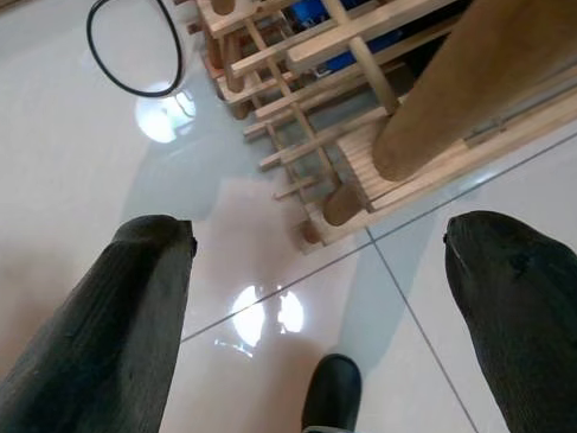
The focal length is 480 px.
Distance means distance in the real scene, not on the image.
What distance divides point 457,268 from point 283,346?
60.0 centimetres

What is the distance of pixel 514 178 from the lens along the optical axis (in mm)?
702

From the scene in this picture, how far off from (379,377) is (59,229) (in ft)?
1.652

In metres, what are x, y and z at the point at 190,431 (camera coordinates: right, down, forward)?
(-0.135, 0.294, 0.655)

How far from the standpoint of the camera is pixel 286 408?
2.167ft

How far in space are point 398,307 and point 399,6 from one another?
1.703 ft

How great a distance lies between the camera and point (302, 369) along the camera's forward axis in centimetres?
66.7

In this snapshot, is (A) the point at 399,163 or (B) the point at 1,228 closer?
(A) the point at 399,163

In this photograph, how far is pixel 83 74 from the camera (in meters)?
0.713

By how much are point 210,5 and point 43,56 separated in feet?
1.462

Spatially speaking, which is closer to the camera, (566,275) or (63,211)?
(566,275)

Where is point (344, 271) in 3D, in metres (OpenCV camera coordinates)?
(0.079, 0.079, 0.684)

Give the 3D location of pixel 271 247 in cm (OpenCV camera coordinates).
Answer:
(-2.5, 4.6, 68.8)

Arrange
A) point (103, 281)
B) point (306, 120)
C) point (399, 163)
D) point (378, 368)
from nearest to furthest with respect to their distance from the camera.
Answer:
point (103, 281) → point (399, 163) → point (306, 120) → point (378, 368)

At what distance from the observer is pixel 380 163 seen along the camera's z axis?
212mm

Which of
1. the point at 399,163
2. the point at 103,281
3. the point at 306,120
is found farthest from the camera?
the point at 306,120

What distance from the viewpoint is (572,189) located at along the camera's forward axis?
70.3 centimetres

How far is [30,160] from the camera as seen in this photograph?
2.284ft

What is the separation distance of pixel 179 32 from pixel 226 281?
1.270 ft

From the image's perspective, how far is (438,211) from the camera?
69.4 cm

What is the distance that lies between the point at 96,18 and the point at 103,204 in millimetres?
295

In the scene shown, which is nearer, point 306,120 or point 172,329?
point 172,329

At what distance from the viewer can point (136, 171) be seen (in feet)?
2.287
